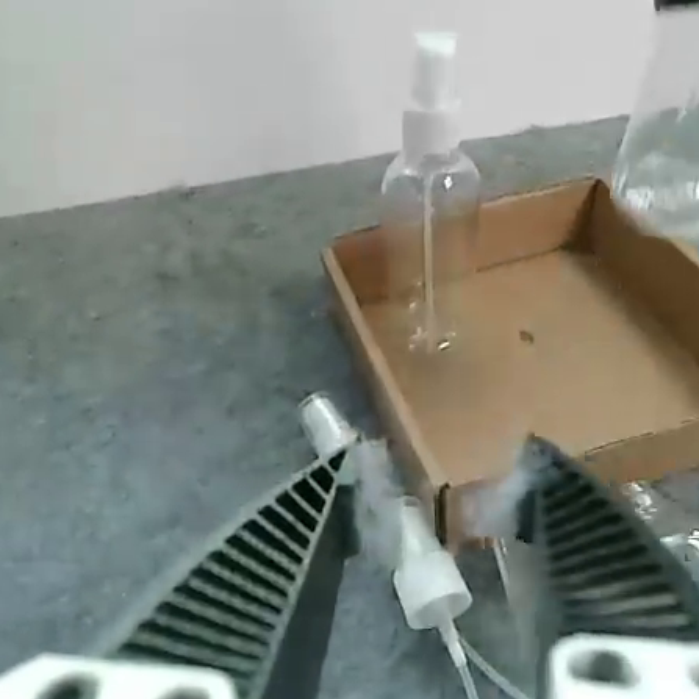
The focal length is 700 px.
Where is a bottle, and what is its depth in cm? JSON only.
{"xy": [432, 188], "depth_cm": 28.5}
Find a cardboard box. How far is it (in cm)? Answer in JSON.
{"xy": [609, 344], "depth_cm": 34.1}
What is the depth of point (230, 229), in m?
0.43
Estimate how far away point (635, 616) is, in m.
0.09
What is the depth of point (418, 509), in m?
0.26
